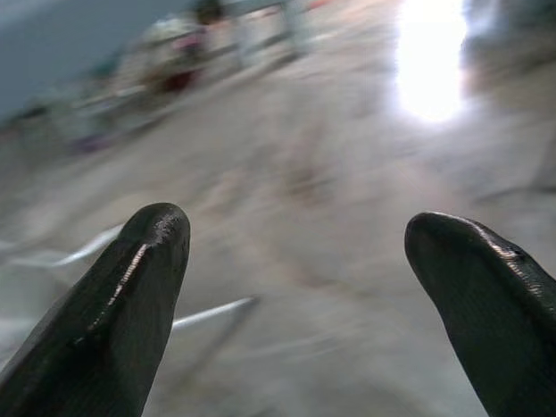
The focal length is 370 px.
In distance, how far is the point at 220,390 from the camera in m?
0.765

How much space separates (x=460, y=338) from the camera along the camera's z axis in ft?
0.265

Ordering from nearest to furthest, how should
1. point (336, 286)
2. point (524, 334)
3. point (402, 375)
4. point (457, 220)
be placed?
point (524, 334) → point (457, 220) → point (402, 375) → point (336, 286)

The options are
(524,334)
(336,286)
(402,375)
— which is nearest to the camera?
(524,334)

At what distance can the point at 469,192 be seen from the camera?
3.187ft

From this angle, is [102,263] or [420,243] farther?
[420,243]

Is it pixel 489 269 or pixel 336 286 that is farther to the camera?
pixel 336 286

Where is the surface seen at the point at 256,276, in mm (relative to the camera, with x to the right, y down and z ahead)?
(-52, 168, 890)

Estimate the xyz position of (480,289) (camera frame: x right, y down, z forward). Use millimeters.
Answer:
(41, 16, 72)

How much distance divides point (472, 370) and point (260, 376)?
76.9 centimetres

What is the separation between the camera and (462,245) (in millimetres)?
79

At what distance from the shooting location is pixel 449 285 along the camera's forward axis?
8.4cm

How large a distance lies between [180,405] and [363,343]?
410 millimetres

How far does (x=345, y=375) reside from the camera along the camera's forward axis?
749mm

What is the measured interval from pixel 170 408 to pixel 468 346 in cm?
83.3

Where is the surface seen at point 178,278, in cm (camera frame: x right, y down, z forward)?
(-2.5, 1.8, 9.3)

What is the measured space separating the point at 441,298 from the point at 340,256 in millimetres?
819

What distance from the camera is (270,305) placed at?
2.755 ft

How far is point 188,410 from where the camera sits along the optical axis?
75.5 centimetres

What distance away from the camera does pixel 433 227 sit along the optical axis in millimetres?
92

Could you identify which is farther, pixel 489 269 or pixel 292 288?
pixel 292 288

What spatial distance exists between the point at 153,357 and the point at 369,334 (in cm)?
77.8

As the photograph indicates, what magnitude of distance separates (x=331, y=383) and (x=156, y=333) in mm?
763
